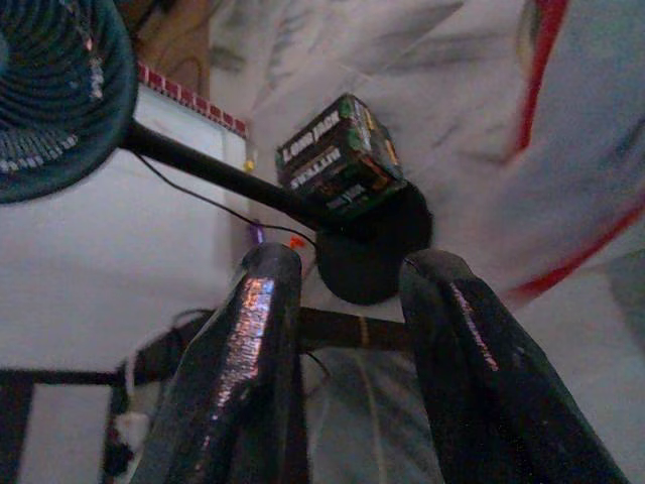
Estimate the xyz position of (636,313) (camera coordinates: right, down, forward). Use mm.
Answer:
(442, 101, 569)

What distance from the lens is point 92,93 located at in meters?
0.414

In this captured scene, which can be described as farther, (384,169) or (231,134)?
(231,134)

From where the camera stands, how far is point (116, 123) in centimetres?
41.7

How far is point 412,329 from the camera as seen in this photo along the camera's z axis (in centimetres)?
9.2

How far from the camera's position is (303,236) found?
102.3cm

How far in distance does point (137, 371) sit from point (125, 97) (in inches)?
16.94

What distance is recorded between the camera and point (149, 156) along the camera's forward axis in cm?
49.5

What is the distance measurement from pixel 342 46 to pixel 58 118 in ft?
2.822

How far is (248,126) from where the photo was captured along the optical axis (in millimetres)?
1318

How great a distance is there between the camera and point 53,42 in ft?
1.311

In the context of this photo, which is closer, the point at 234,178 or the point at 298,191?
the point at 234,178

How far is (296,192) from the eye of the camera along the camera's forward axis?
2.791 ft

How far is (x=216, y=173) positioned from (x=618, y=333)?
0.629 metres

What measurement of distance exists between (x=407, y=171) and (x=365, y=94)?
10.21 inches

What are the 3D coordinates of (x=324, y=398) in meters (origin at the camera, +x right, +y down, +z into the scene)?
(-0.003, 0.346, 0.889)

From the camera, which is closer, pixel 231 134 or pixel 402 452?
pixel 402 452

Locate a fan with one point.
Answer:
[55,90]
